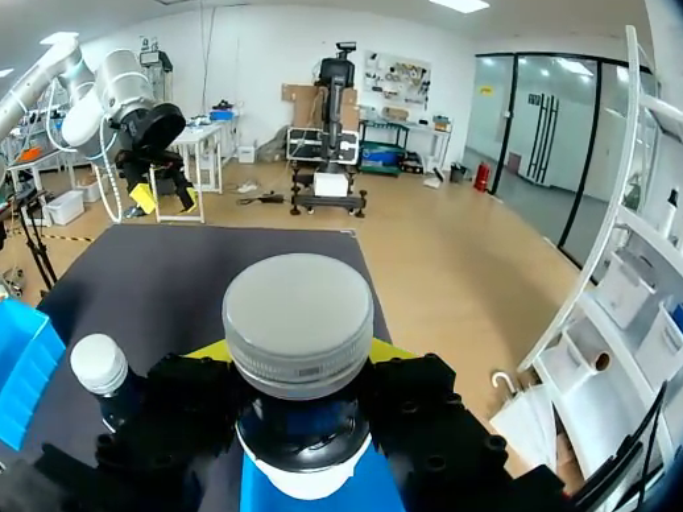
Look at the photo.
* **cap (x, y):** (299, 325)
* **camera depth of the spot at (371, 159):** 3.80m.
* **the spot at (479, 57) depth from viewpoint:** 3.36m.
